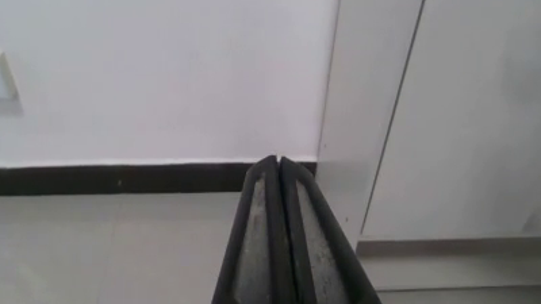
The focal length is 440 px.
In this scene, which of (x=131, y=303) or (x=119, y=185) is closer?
(x=131, y=303)

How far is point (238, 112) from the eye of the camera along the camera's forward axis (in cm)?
63.8

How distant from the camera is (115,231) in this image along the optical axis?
632 mm

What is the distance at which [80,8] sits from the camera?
20.91 inches

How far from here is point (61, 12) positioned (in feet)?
1.74

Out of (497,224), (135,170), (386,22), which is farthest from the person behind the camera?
(135,170)

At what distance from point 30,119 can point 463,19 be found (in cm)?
54.4

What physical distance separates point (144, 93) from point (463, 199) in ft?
1.38

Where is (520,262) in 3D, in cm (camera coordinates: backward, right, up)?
(-64.0, 35.4, -15.9)

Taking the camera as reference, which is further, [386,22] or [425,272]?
[425,272]

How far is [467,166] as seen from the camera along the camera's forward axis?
465 mm

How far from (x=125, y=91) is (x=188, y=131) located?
10.6cm

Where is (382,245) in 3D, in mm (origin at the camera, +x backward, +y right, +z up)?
(-626, 155, -132)

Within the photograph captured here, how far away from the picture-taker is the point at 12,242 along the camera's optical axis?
0.60m

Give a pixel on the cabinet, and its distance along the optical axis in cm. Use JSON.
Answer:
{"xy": [488, 91], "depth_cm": 41.1}

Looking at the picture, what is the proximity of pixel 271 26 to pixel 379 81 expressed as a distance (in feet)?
0.66

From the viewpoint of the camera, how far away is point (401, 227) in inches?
20.14

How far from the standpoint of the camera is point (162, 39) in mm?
565
